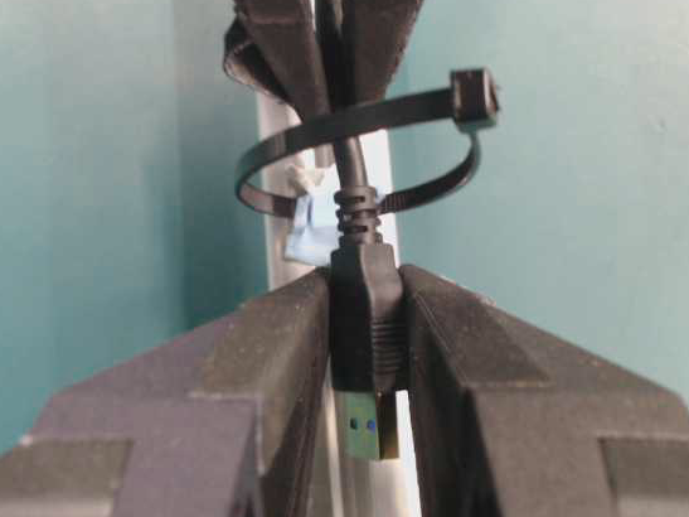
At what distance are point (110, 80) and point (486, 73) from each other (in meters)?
0.13

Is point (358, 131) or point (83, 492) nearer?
point (83, 492)

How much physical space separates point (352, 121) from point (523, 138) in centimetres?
10.7

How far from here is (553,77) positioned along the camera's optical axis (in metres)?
0.22

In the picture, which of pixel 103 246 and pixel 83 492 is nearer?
pixel 83 492

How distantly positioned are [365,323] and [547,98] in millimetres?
109

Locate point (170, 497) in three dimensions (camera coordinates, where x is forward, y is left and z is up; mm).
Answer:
(66, 14, -20)

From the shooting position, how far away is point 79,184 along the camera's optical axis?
21.0 centimetres

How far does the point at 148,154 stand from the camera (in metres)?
0.21

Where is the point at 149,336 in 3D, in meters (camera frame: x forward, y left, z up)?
(0.204, 0.050, -0.020)

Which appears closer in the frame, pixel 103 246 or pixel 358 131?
pixel 358 131

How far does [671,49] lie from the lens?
22.6 centimetres

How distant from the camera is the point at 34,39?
216mm

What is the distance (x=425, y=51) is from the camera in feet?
0.73

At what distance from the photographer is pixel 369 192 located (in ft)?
0.51

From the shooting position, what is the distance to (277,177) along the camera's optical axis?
7.29 inches

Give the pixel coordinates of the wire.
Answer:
(365, 322)

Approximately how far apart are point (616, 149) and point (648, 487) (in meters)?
0.17
